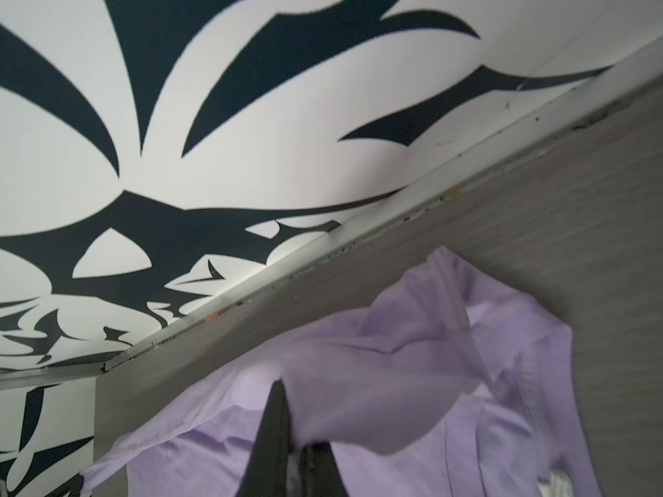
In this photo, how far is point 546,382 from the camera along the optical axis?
0.18m

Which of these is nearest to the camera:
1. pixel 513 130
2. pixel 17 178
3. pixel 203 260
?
pixel 17 178

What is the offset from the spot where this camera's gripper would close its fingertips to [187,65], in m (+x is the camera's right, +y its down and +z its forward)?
(-0.062, -0.137, 0.040)

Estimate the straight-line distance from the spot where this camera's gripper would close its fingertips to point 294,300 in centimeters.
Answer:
21.9

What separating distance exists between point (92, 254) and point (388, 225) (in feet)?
0.95

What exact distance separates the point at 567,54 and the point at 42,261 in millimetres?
443

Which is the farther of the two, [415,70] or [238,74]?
[415,70]

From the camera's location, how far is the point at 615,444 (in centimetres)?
16.4

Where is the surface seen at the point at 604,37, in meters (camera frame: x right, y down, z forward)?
(0.162, -0.118, 0.185)

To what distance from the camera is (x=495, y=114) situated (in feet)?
0.72

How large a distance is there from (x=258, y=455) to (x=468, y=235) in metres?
0.21

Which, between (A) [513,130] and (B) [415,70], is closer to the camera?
(B) [415,70]

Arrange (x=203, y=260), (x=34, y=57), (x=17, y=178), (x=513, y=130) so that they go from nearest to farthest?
(x=34, y=57) < (x=17, y=178) < (x=513, y=130) < (x=203, y=260)

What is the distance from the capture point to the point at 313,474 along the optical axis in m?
0.06

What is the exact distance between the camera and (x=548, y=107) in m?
0.22

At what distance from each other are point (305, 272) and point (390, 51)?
0.21 m

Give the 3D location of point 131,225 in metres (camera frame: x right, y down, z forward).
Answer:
(-0.176, -0.019, 0.230)

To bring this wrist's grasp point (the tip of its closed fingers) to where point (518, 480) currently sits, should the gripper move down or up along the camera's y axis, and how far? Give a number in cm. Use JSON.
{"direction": "down", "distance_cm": 8.3}

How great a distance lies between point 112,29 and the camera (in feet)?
0.37

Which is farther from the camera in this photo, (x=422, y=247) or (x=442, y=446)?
(x=422, y=247)

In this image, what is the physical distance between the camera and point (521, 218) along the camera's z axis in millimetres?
205

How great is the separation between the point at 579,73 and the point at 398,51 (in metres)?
0.14

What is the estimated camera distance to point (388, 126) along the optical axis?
8.02 inches

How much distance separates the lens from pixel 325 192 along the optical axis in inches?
10.07

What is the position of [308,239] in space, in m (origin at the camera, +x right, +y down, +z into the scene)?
(-0.030, -0.009, 0.326)

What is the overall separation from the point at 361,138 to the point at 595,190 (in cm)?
14.8

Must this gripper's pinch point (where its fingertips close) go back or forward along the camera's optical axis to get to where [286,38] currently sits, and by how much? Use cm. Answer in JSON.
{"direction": "forward", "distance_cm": 4.3}
